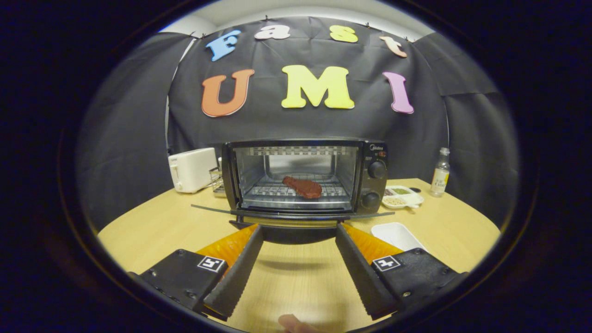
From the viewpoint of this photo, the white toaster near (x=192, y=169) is 45 centimeters away.
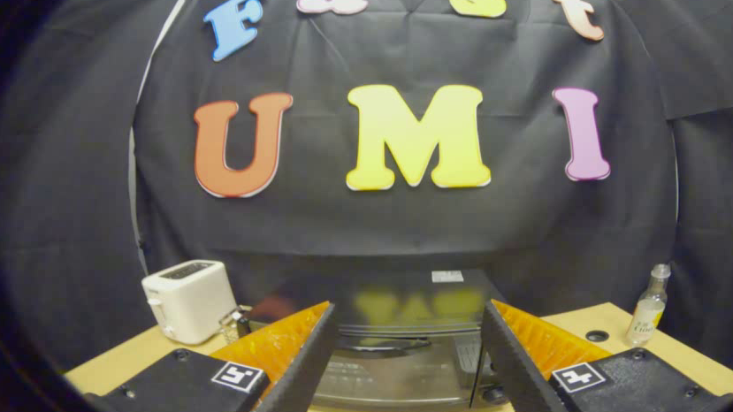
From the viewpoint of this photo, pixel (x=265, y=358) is 9 centimeters away.
